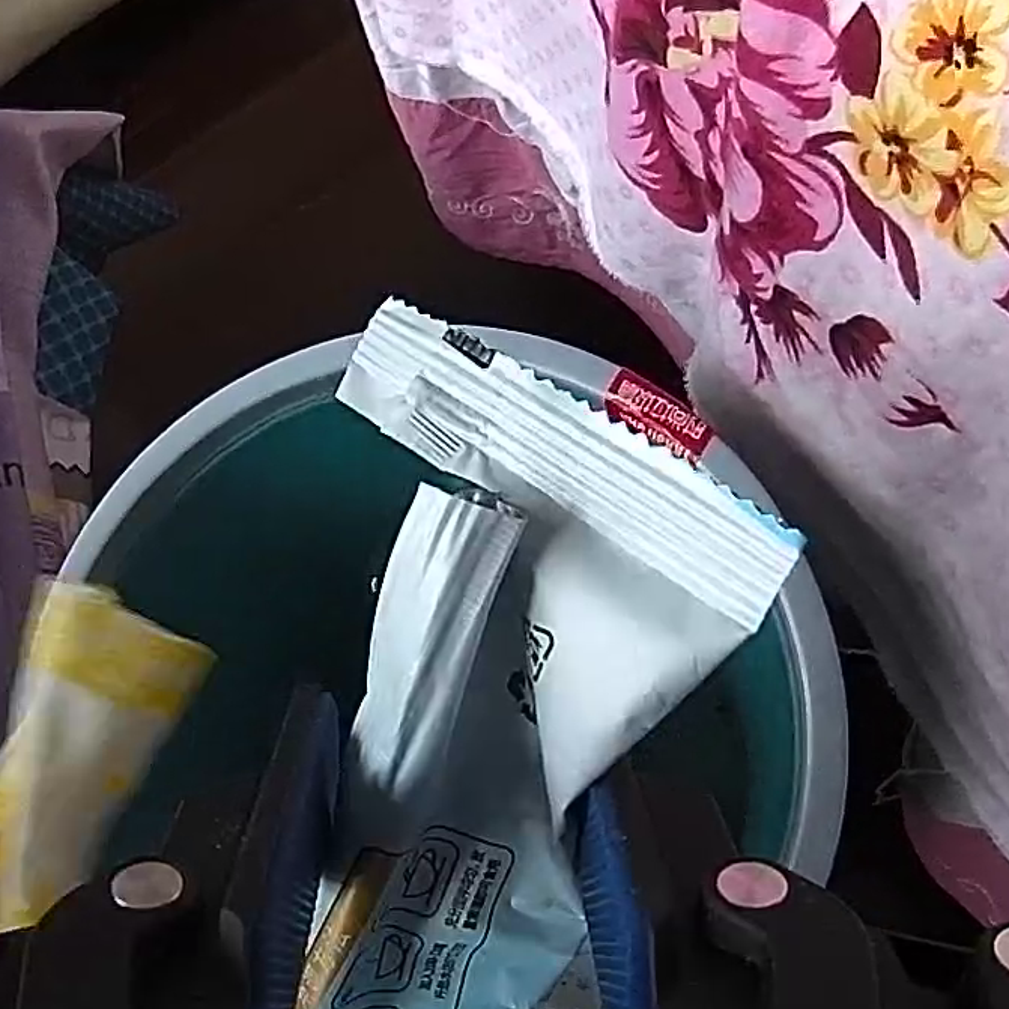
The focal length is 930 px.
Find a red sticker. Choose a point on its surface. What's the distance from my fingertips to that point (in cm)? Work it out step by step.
Where the fingertips would meet: pixel (456, 739), depth ≈ 12.9 cm
Red sticker: pixel (651, 399), depth ≈ 23.2 cm
Forward = object depth - fingertip depth = 23.2 - 12.9 = 10.3 cm
Right of the fingertips ≈ 5.1 cm
Down from the fingertips ≈ -5.8 cm
Distance = sqrt(forward^2 + right^2 + down^2) = sqrt(10.3^2 + 5.1^2 + (-5.8)^2) = 12.9 cm
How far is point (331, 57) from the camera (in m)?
1.013
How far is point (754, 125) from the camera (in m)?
0.179
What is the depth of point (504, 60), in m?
0.350
